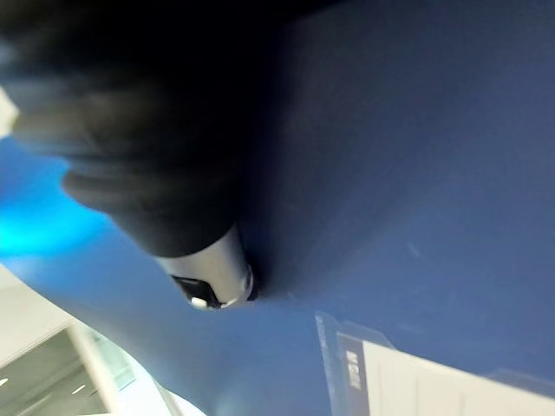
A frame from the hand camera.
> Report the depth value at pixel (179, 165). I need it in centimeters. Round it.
Roughly 8 centimeters.
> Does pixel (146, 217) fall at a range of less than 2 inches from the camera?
No.
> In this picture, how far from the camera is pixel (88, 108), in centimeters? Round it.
Roughly 6 centimeters.
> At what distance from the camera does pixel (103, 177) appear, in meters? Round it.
Roughly 0.07 meters.
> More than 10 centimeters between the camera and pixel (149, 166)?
No.
